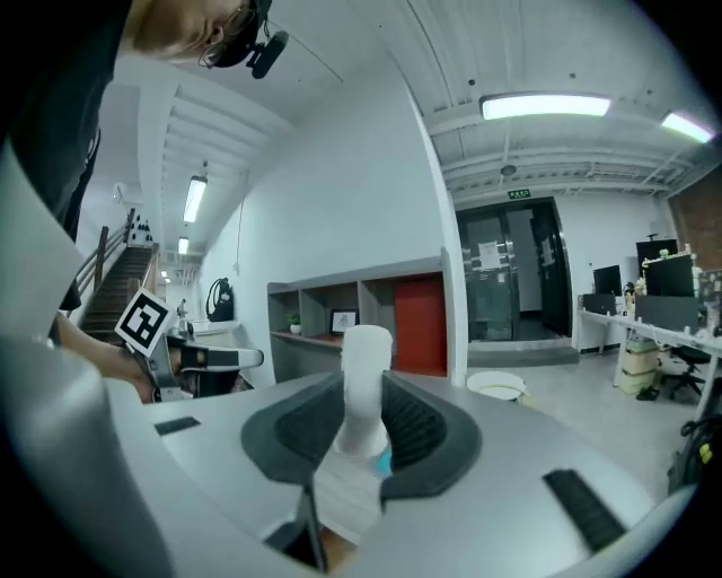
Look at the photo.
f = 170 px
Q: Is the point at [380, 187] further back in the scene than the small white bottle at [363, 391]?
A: Yes
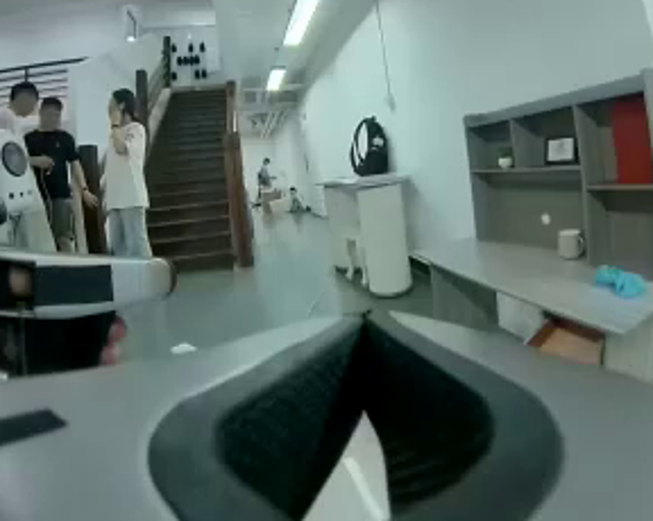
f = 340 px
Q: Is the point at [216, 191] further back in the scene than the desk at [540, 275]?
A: Yes
